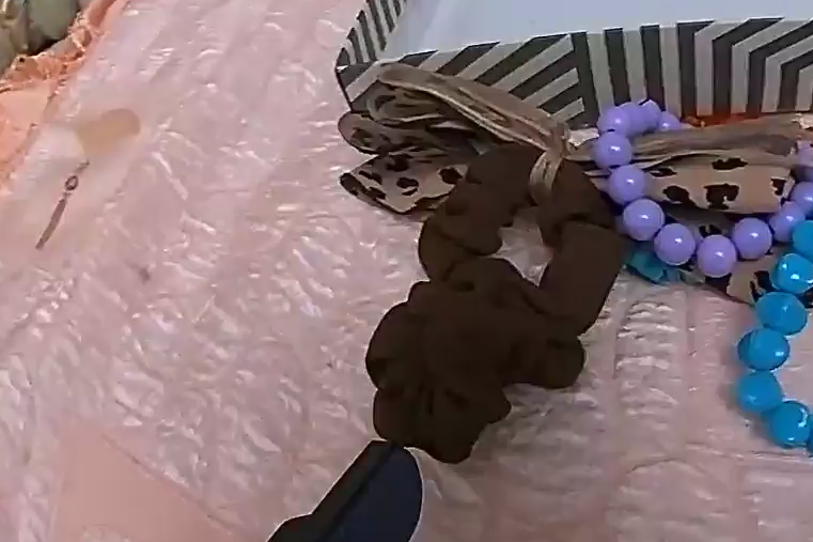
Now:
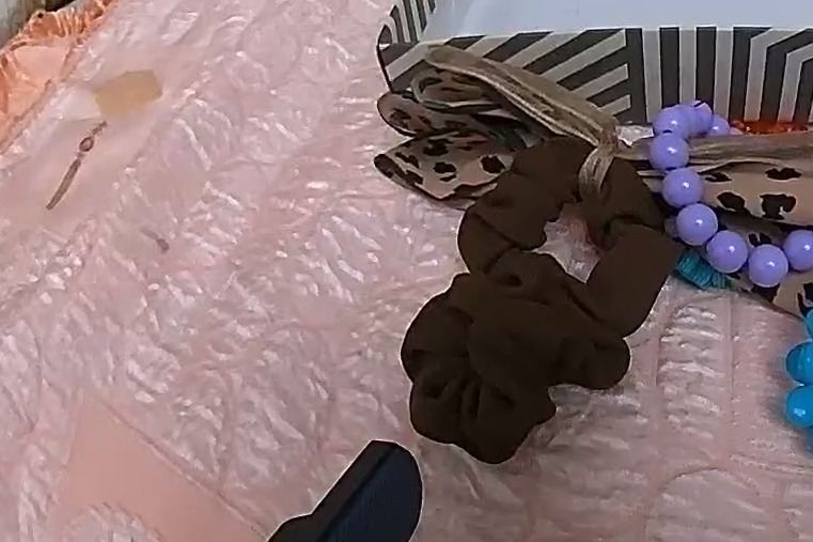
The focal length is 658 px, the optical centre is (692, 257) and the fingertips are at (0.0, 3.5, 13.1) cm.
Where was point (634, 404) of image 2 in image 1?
[591, 400]
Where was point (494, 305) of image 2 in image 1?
[450, 311]
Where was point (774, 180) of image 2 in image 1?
[717, 170]
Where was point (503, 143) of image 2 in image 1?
[459, 154]
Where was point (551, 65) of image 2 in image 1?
[502, 75]
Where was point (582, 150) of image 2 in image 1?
[531, 155]
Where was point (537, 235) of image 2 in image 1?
[493, 241]
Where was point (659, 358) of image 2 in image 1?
[616, 354]
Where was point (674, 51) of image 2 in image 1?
[620, 52]
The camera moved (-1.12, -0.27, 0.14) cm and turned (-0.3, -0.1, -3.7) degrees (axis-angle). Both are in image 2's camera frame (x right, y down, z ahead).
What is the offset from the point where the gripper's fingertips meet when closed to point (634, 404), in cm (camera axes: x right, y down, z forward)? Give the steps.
In image 1: (591, 400)
Lens distortion: small
Without the rotation = (591, 400) rotated by (0.3, 0.1, 3.7) degrees = (583, 390)
Shift in x = 583 - 634 = -51 px
Pixels from centre = 583 - 692 = -109 px
Depth = (focal length * move right - pixels from centre * move ahead) / shift = (658 * (-1.12) - (-109) * 0.14) / (-51) = (-736.96 - (-15.26)) / (-51) = -721.7 / (-51) = 14.2 cm
Right of the camera = (x - centre x) * depth / focal length = (634 - 692) * 14.2 / 658 = -1.3 cm
Down from the camera = (y - centre y) * depth / focal length = (404 - 257) * 14.2 / 658 = 3.2 cm
Offset = (right, down, depth) - fingertips = (-1.3, 3.2, 14.2) - (0.0, 3.5, 13.1) = (-1.3, -0.3, 1.1) cm
Is that point where the fingertips would close? maybe
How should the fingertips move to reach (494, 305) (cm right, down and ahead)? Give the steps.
In image 1: (450, 311)
Lens distortion: too large to triangulate
Estimated depth: about 12.9 cm
Right of the camera = (x - centre x) * depth / focal length = (494 - 692) * 12.9 / 658 = -3.9 cm
Down from the camera = (y - centre y) * depth / focal length = (305 - 257) * 12.9 / 658 = 0.9 cm
Offset = (right, down, depth) - fingertips = (-3.9, 0.9, 12.9) - (0.0, 3.5, 13.1) = (-3.9, -2.6, -0.2) cm
Is that point where the fingertips would close? no
